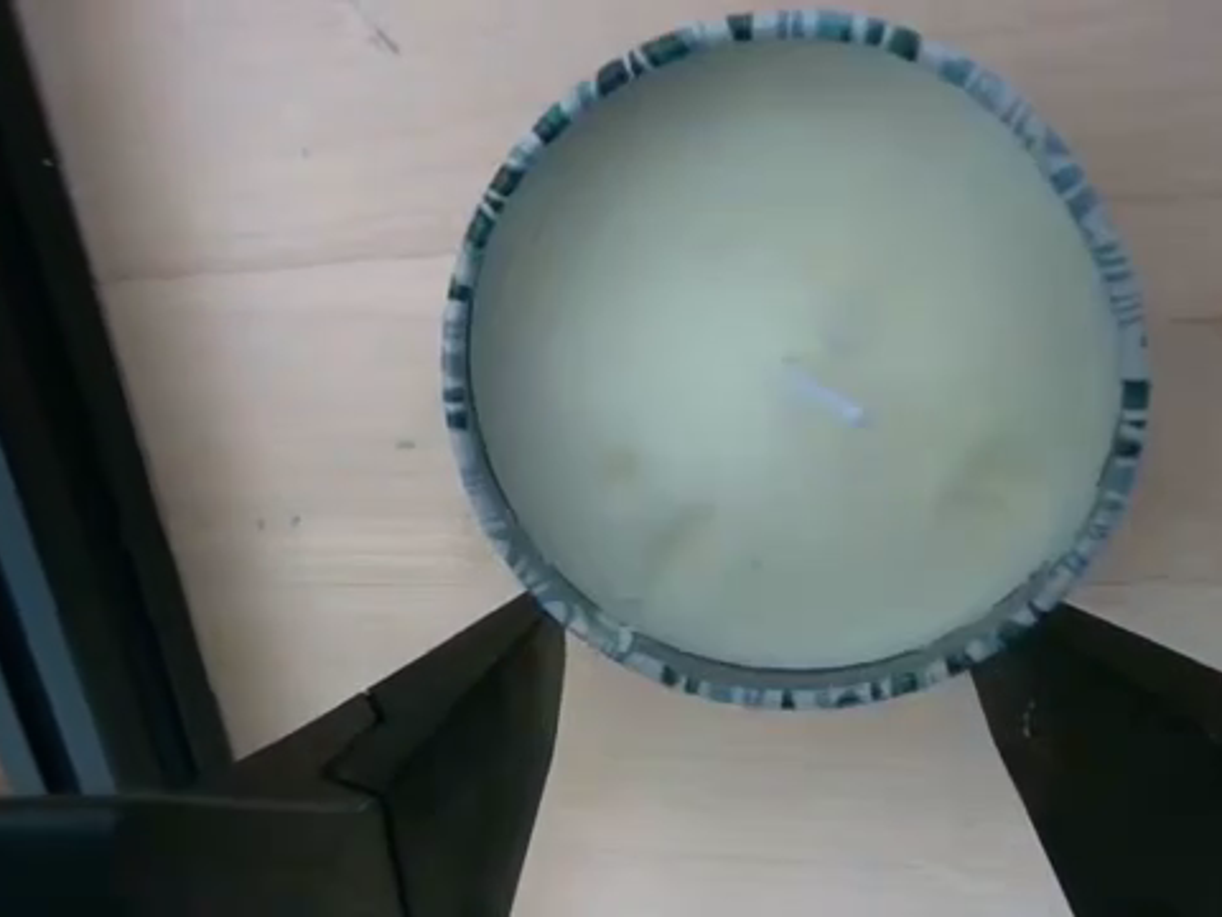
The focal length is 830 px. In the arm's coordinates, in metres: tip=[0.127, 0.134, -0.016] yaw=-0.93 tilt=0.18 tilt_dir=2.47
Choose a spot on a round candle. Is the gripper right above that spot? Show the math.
Round candle: pixel (795, 357)
Going straight down, the gripper lands at: (762, 610)
Offset right in the image: about 0.004 m
Offset up in the image: about 0.039 m
Image right, in the arm's axes = (cos(yaw), sin(yaw)) = (cos(-0.93), sin(-0.93)) = (0.598, -0.802)
Image up, in the arm's axes = (-sin(yaw), cos(yaw)) = (0.802, 0.598)
Move = offset right * image right + offset up * image up = 0.004 * (0.598, -0.802) + 0.039 * (0.802, 0.598) = (0.034, 0.020) m
New position = tip + move = (0.127, 0.134) + (0.034, 0.020) = (0.161, 0.154) m
Distance to move = sqrt(0.034^2 + 0.020^2) = 0.039 m
Lined up (within 0.02 m)? 0.039 >= 0.02, so no
